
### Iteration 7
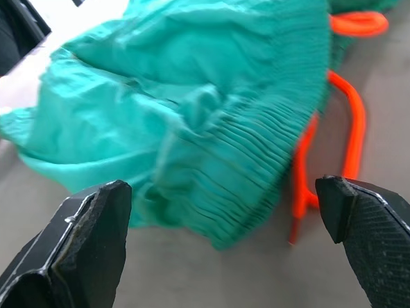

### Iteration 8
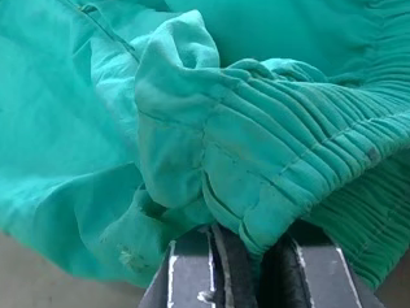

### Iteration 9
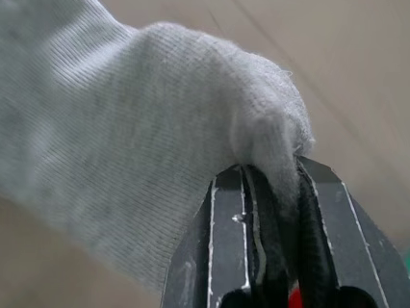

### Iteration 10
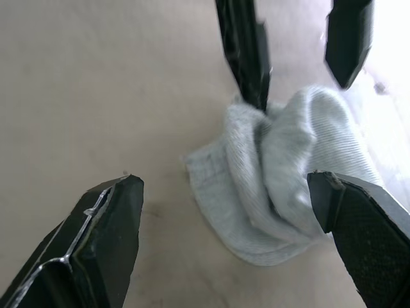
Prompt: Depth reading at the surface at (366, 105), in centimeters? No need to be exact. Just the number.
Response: 19

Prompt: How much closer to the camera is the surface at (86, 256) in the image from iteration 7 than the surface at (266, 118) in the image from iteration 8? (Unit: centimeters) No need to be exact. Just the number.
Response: 3

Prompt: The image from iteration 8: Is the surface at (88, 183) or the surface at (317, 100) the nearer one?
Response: surface at (317, 100)

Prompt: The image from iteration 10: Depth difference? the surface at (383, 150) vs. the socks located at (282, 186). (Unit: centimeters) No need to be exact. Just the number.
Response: 8

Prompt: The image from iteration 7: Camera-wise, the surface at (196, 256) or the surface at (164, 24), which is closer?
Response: surface at (196, 256)

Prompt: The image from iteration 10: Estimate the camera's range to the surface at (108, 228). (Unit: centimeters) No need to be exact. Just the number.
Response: 6

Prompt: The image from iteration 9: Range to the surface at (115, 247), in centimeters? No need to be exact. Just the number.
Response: 11

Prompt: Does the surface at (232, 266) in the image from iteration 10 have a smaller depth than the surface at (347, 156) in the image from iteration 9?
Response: yep

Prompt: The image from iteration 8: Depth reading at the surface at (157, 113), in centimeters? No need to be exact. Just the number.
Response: 10

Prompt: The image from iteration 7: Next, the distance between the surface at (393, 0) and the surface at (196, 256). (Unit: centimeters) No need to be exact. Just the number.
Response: 18

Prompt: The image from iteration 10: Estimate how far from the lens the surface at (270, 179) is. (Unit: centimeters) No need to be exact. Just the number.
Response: 11

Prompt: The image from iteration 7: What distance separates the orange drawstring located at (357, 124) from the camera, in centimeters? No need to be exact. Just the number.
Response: 13

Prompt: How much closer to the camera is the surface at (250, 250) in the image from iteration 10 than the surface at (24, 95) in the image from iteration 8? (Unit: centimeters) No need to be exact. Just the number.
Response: 10

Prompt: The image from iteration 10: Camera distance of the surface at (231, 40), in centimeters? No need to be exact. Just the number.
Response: 12

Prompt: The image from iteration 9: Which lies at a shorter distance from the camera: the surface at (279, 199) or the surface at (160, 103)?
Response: surface at (279, 199)

